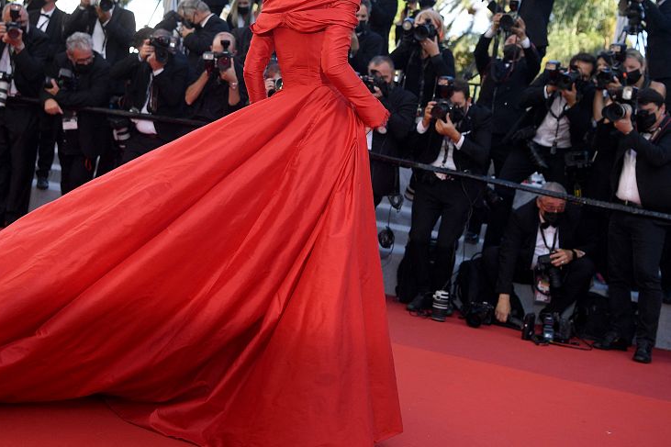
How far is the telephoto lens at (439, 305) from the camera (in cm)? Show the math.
Edge pixels: (443, 289), (438, 321)
Physical span ≈ 19.8 cm
Span in pixels = √((443 - 438)² + (321 - 289)²) = 32 px
Focal length ≈ 980 px
Distance from the camera = focal length · physical span / span in pixels = 980 · 19.8 / 32 = 606.4 cm
